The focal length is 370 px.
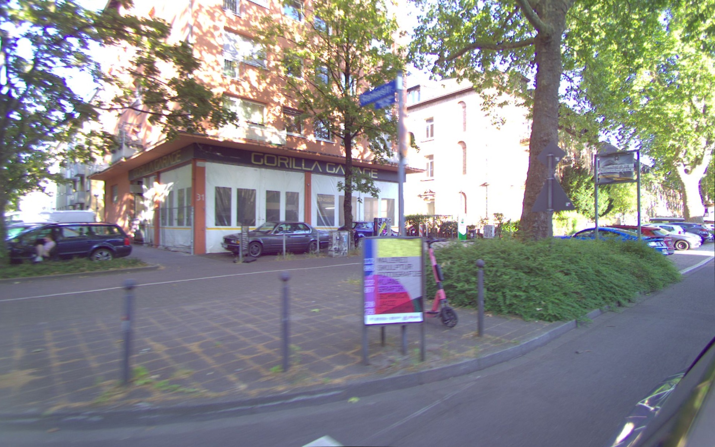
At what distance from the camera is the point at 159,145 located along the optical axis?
1618cm

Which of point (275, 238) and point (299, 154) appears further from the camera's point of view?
point (299, 154)

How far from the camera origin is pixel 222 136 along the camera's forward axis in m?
15.1

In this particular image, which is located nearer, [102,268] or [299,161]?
[102,268]

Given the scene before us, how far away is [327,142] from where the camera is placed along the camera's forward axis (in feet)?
65.0

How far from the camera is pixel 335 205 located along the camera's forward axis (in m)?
20.4

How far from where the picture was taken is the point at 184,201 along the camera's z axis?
16.8 meters

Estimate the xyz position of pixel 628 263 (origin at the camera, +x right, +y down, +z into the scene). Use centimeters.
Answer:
(631, 97, 846)

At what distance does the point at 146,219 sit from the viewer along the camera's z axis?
20893mm

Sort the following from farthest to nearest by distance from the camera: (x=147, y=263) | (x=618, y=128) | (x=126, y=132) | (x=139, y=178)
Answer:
(x=618, y=128) → (x=139, y=178) → (x=126, y=132) → (x=147, y=263)

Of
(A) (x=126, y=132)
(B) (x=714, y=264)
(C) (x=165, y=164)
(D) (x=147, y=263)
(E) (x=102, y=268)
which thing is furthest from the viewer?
(A) (x=126, y=132)

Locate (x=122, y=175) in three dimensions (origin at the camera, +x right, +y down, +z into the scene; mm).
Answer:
(-15319, -2796, 24569)

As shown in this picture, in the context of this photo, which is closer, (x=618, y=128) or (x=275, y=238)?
(x=275, y=238)

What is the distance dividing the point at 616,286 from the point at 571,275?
1.29 metres

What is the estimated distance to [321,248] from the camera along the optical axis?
18.4 m

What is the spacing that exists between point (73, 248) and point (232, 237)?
4994mm

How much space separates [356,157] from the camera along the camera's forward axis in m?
20.0

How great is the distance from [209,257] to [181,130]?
478 centimetres

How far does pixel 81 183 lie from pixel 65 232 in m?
32.3

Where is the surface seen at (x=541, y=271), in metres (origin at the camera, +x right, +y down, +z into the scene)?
(3.26, 0.86, 6.37)

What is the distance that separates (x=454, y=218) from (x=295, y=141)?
55.5 feet

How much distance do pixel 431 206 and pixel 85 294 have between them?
32.6 meters

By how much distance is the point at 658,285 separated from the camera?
8.58 m
